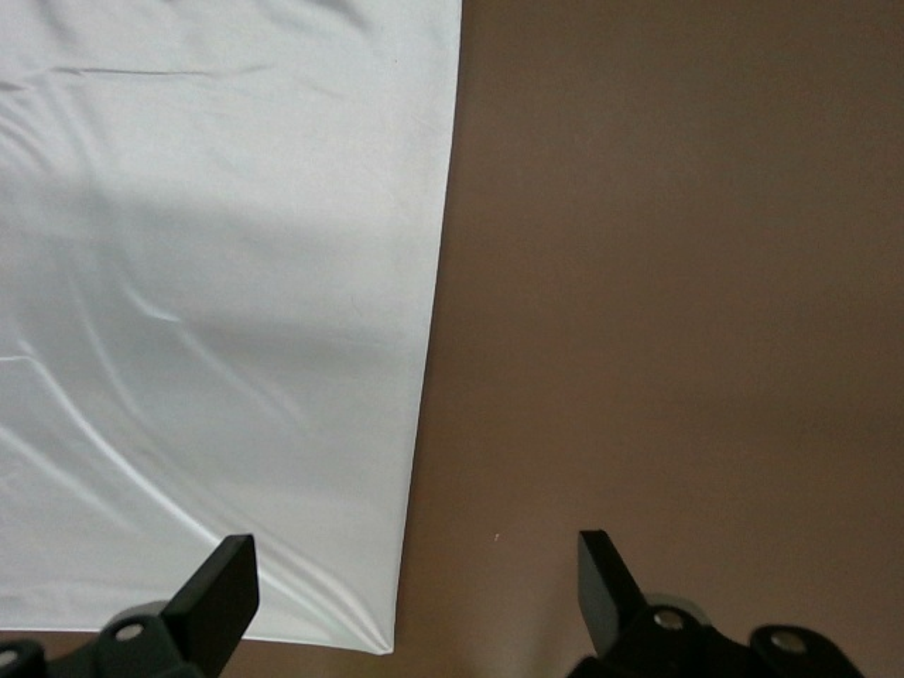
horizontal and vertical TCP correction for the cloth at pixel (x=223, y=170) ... 17.4cm left and 16.5cm up
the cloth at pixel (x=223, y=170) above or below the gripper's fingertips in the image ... above
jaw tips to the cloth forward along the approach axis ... 30.1cm
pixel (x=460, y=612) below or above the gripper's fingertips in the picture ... below
